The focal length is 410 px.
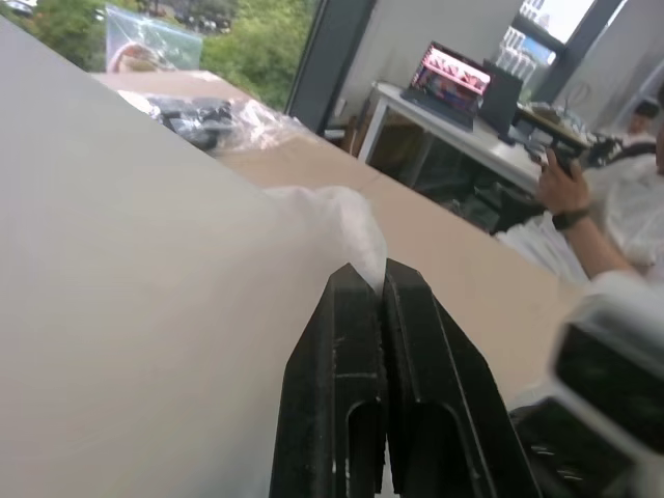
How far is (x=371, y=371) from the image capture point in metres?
0.060

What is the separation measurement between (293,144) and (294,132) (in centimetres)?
3.0

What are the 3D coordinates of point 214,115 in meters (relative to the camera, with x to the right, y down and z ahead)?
(-0.155, -0.174, 0.535)

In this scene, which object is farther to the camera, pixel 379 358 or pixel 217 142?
pixel 217 142

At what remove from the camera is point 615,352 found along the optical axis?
0.393ft

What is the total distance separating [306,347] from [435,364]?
20mm

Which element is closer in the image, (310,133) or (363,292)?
(363,292)

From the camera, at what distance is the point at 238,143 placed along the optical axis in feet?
1.786

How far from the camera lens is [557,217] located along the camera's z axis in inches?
34.88

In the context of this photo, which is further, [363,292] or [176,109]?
[176,109]

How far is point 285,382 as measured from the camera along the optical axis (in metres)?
0.061

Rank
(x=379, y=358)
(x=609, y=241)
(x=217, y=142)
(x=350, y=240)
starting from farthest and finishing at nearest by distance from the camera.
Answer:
(x=609, y=241) → (x=217, y=142) → (x=350, y=240) → (x=379, y=358)

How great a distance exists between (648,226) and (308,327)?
1.058 m

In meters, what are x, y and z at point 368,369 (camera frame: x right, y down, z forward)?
(0.005, 0.018, 0.061)

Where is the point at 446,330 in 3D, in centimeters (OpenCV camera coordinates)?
(1.9, 1.4, 6.7)

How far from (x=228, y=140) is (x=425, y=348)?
1.679ft

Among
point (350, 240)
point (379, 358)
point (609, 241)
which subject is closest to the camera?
point (379, 358)

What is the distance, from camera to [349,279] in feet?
0.256

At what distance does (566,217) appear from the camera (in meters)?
0.873

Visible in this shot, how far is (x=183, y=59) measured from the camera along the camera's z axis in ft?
2.950

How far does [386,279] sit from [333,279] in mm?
10

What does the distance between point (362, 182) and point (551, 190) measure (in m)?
0.487

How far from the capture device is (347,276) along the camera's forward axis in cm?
7.9
